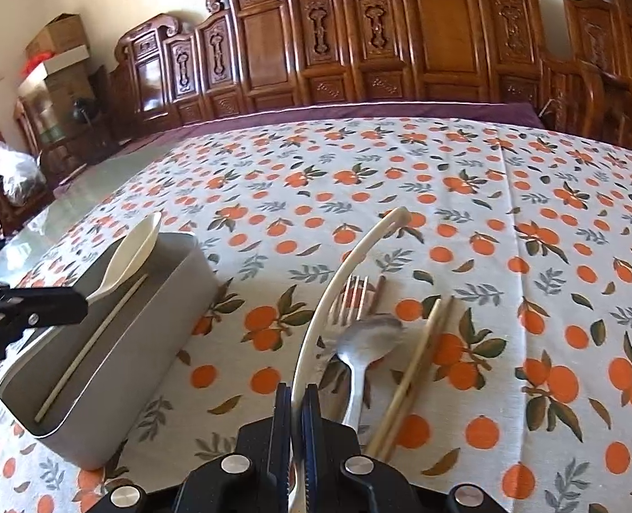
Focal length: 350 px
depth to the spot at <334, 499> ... 63 mm
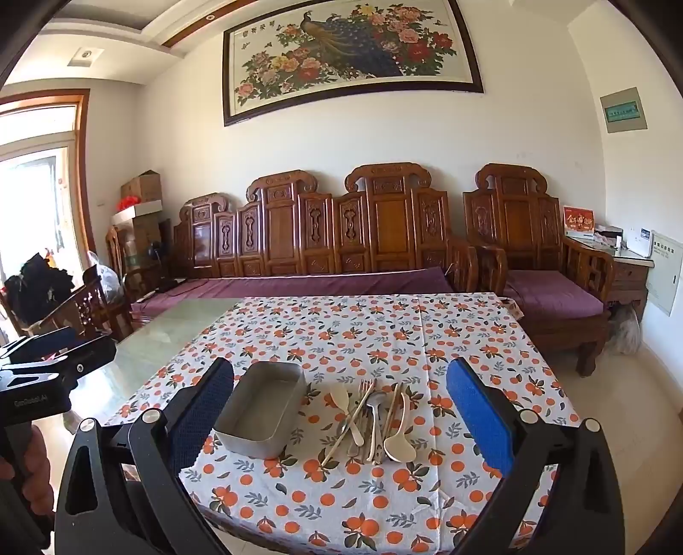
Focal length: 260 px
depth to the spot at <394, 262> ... 1520 mm
